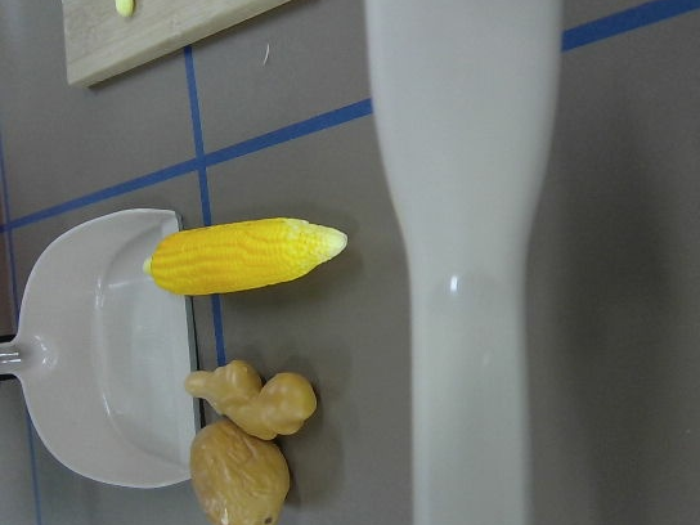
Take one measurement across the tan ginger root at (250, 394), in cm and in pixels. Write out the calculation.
Physical span ~ 4.0 cm
Edge pixels: (242, 429), (255, 374)
Span in the image = sqrt((255 - 242)**2 + (429 - 374)**2) = 57 px
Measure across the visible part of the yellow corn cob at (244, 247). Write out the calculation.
Physical span ~ 4.6 cm
Edge pixels: (241, 221), (250, 289)
Span in the image = sqrt((250 - 241)**2 + (289 - 221)**2) = 69 px
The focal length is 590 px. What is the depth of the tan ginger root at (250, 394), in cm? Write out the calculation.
Depth = focal length * physical span / span in the image = 590 * 4.0 / 57 = 41.4 cm
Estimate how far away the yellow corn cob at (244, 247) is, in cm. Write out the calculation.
Depth = focal length * physical span / span in the image = 590 * 4.6 / 69 = 39.3 cm
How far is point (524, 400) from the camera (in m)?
0.12
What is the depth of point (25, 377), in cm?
55.0
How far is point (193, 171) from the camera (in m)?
0.49
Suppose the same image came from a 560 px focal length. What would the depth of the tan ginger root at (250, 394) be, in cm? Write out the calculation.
Depth = focal length * physical span / span in the image = 560 * 4.0 / 57 = 39.3 cm
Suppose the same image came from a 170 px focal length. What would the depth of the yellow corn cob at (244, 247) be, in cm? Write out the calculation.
Depth = focal length * physical span / span in the image = 170 * 4.6 / 69 = 11.3 cm
